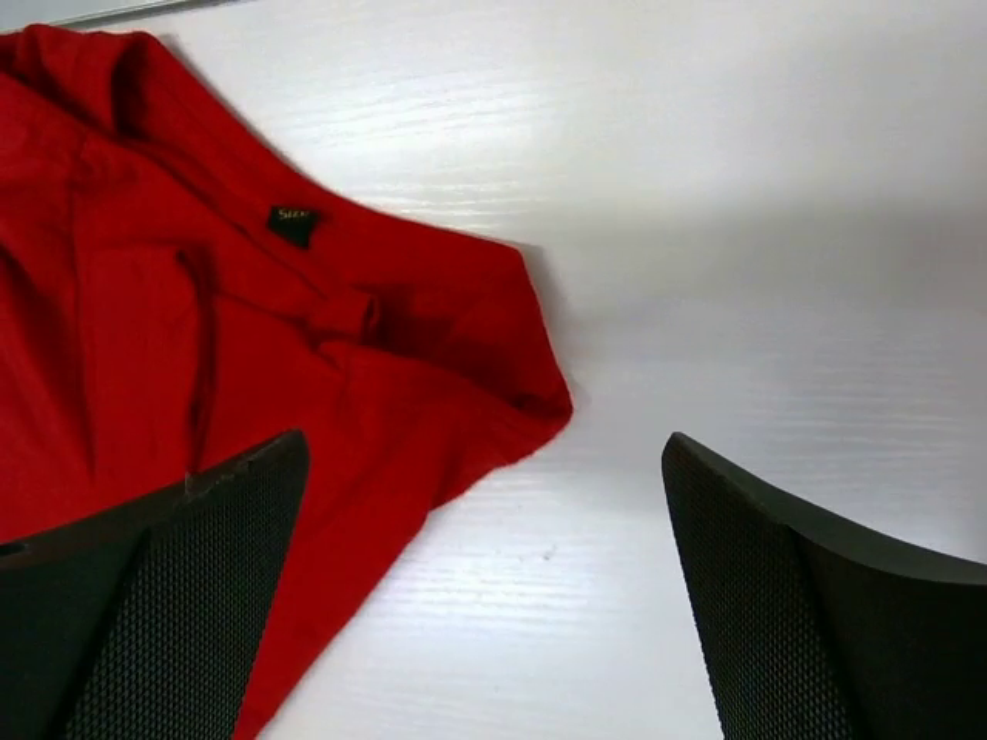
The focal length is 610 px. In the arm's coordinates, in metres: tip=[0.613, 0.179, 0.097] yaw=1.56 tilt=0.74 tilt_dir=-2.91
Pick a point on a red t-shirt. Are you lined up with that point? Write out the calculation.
Red t-shirt: at (173, 332)
Where the gripper would land if it went straight down: (530, 392)
Offset right in the image ≈ -0.139 m
Offset up in the image ≈ 0.017 m
Image right, in the arm's axes = (cos(yaw), sin(yaw)) = (cos(1.56), sin(1.56)) = (0.011, 1.000)
Image up, in the arm's axes = (-sin(yaw), cos(yaw)) = (-1.000, 0.011)
Move = offset right * image right + offset up * image up = -0.139 * (0.011, 1.000) + 0.017 * (-1.000, 0.011) = (-0.019, -0.139) m
New position = tip + move = (0.613, 0.179) + (-0.019, -0.139) = (0.594, 0.040) m
Distance to move = sqrt((-0.019)^2 + (-0.139)^2) = 0.140 m
Lined up (within 0.02 m)? 0.140 >= 0.02, so no
